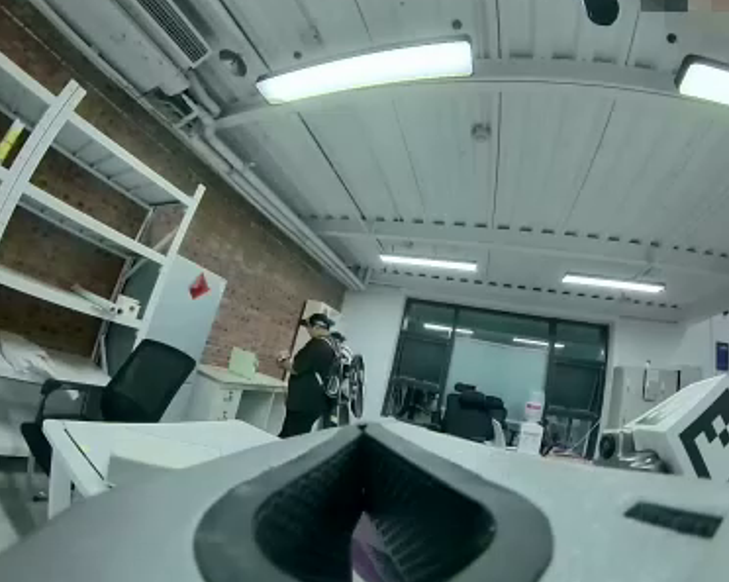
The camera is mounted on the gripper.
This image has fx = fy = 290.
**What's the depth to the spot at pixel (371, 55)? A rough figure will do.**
121 cm

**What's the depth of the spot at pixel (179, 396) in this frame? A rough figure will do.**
197 cm

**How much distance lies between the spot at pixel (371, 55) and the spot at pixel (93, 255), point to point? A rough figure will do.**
227 cm

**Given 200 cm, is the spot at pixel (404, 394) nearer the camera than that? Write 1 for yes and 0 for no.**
0

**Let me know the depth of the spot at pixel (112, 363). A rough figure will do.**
169 cm

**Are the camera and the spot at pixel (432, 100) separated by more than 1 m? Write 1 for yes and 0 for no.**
1

